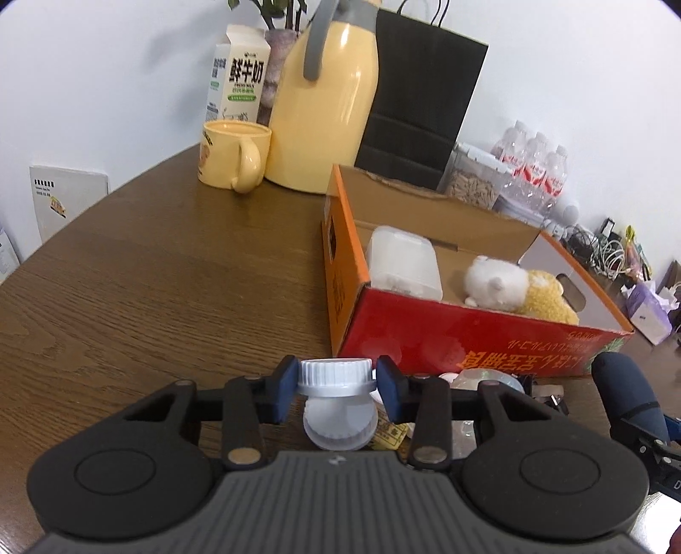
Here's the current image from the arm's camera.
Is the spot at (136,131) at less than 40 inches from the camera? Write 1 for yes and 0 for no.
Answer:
1
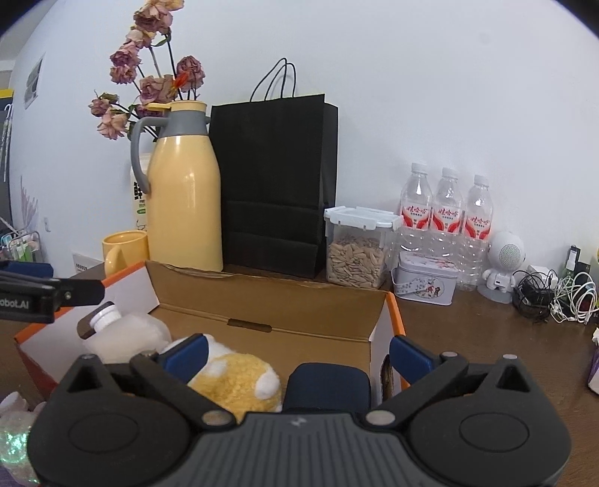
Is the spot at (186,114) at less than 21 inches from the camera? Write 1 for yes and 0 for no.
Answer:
1
